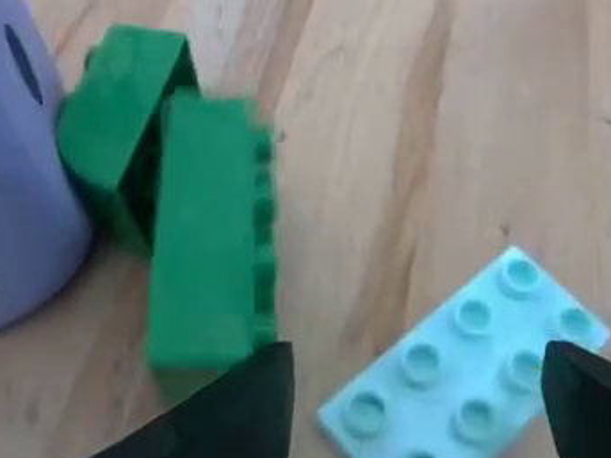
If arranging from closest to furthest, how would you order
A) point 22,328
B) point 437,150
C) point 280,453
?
point 280,453 < point 22,328 < point 437,150

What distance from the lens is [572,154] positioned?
0.538ft

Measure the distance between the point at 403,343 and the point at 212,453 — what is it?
7.3 cm

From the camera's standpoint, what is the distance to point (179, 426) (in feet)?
0.23

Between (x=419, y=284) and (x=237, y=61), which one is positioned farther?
(x=237, y=61)

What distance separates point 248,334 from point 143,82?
0.220 ft

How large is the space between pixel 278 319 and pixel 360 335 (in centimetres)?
2.1

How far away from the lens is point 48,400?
0.13m

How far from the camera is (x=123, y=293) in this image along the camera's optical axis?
0.15m

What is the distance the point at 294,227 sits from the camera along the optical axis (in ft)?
0.51

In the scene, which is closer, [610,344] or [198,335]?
[198,335]

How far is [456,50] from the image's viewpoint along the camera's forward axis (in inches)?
7.41

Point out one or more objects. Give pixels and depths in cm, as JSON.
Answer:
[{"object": "light teal block", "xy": [467, 387], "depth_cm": 12.4}]

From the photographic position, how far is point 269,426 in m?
0.09

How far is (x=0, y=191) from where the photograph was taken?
108 mm

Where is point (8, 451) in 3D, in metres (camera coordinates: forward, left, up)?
(0.129, 0.065, -0.049)

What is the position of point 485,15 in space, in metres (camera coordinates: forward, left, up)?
(0.197, -0.062, 0.073)
